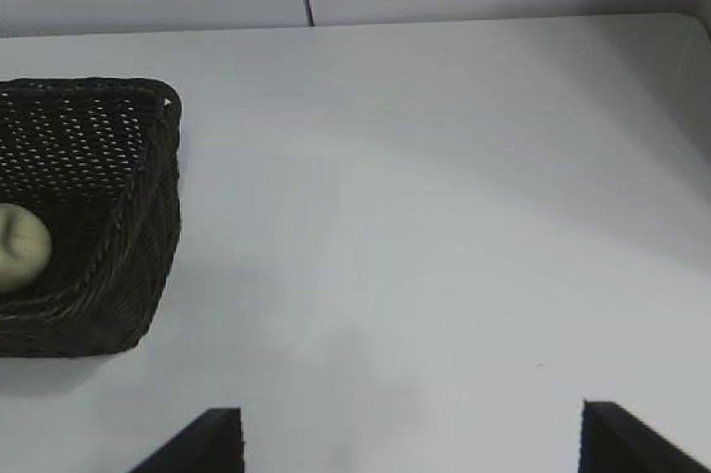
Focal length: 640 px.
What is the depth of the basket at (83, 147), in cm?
42.0
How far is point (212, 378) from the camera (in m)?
0.397
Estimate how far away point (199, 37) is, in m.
0.692
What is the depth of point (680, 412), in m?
0.368
